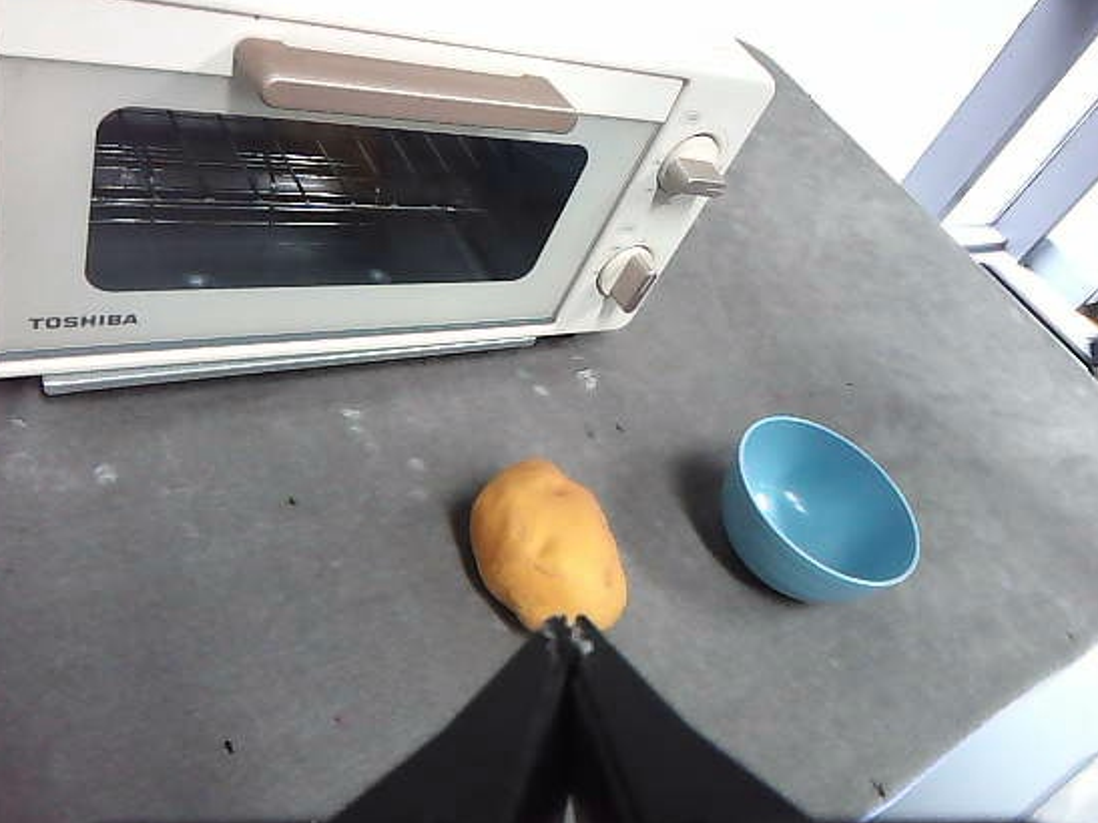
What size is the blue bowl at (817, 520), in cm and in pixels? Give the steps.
Physical size ~ 11.6 cm
Endpoints: (729, 472), (913, 565)
Size in pixels = sqrt((913 - 729)**2 + (565 - 472)**2) = 206 px
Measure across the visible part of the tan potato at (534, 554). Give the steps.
Physical size ~ 6.6 cm
Endpoints: (480, 572), (610, 529)
Size in pixels = sqrt((610 - 480)**2 + (572 - 529)**2) = 137 px
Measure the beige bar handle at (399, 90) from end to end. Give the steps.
Physical size ~ 13.7 cm
Endpoints: (235, 68), (577, 114)
Size in pixels = sqrt((577 - 235)**2 + (114 - 68)**2) = 345 px
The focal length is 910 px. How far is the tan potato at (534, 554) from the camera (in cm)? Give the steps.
Distance from the camera = focal length * physical size / size in pixels = 910 * 6.6 / 137 = 43.8 cm
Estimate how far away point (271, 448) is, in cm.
44.9
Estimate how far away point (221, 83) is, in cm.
32.5
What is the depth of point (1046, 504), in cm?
73.3
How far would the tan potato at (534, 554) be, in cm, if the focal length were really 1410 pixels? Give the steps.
Distance from the camera = focal length * physical size / size in pixels = 1410 * 6.6 / 137 = 67.9 cm
